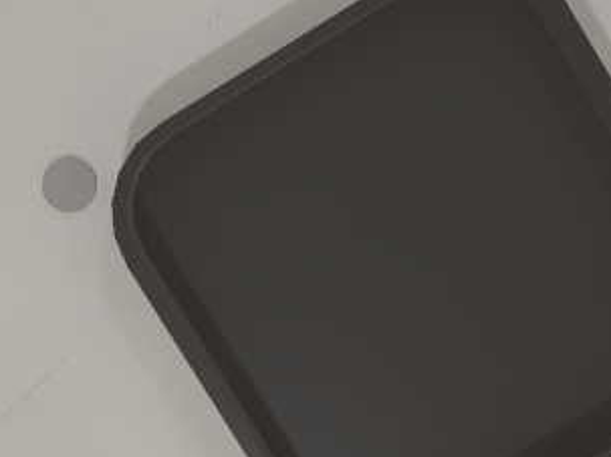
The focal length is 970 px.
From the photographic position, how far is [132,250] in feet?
1.24

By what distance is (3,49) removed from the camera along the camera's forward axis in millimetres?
386

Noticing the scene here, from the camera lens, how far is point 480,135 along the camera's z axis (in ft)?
1.30

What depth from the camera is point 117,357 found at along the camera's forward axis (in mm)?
404

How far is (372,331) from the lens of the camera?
0.40m

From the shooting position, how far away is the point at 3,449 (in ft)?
1.33

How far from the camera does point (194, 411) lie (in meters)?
0.41
